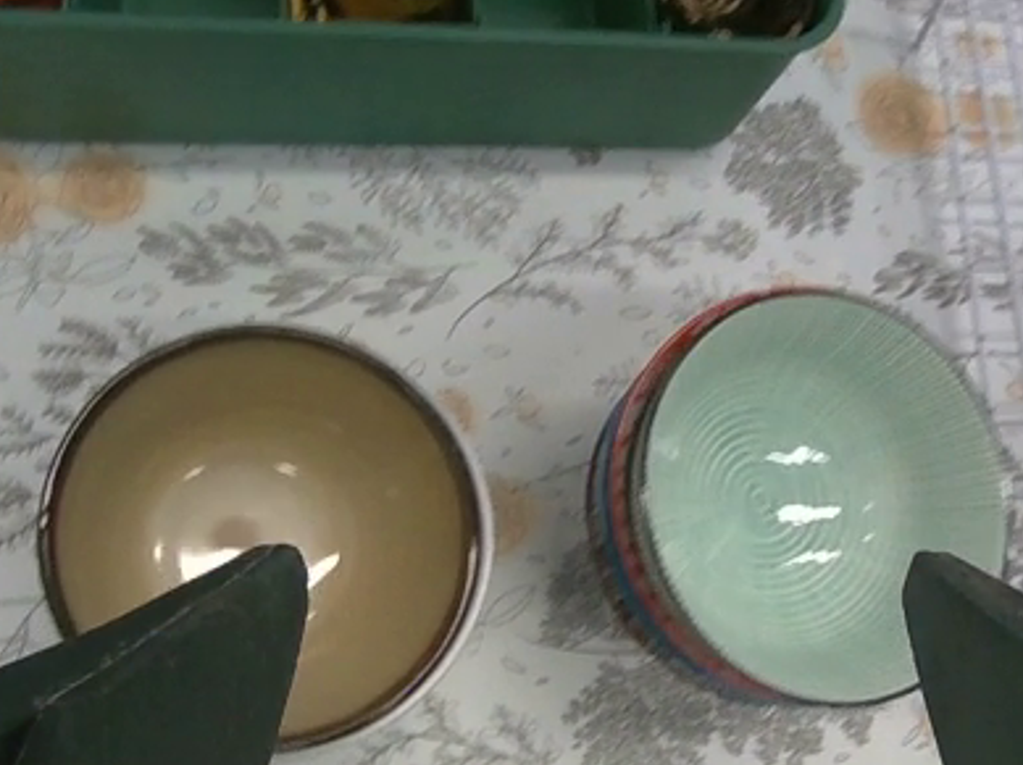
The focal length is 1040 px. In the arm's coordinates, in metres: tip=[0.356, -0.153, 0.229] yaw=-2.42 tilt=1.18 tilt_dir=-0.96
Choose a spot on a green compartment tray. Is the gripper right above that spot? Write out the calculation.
Green compartment tray: pixel (174, 46)
Where the gripper would land: (447, 677)
Error right in the image ≈ -0.097 m
Error up in the image ≈ 0.170 m
Image right, in the arm's axes = (cos(yaw), sin(yaw)) = (cos(-2.42), sin(-2.42)) = (-0.751, -0.661)
Image up, in the arm's axes = (-sin(yaw), cos(yaw)) = (0.661, -0.751)
Move = error right × image right + error up × image up = -0.097 × (-0.751, -0.661) + 0.170 × (0.661, -0.751) = (0.185, -0.064) m
New position = tip + move = (0.356, -0.153) + (0.185, -0.064) = (0.541, -0.217) m
Distance to move = √(0.185² + (-0.064)²) = 0.196 m
Lined up (within 0.02 m)? 0.196 ≥ 0.02, so no
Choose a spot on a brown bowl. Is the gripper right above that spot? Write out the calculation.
Brown bowl: pixel (240, 440)
Where the gripper would land: (447, 677)
Error right in the image ≈ -0.068 m
Error up in the image ≈ 0.063 m
Image right, in the arm's axes = (cos(yaw), sin(yaw)) = (cos(-2.42), sin(-2.42)) = (-0.751, -0.661)
Image up, in the arm's axes = (-sin(yaw), cos(yaw)) = (0.661, -0.751)
Move = error right × image right + error up × image up = -0.068 × (-0.751, -0.661) + 0.063 × (0.661, -0.751) = (0.093, -0.002) m
New position = tip + move = (0.356, -0.153) + (0.093, -0.002) = (0.449, -0.155) m
Distance to move = √(0.093² + (-0.002)²) = 0.093 m
Lined up (within 0.02 m)? 0.093 ≥ 0.02, so no
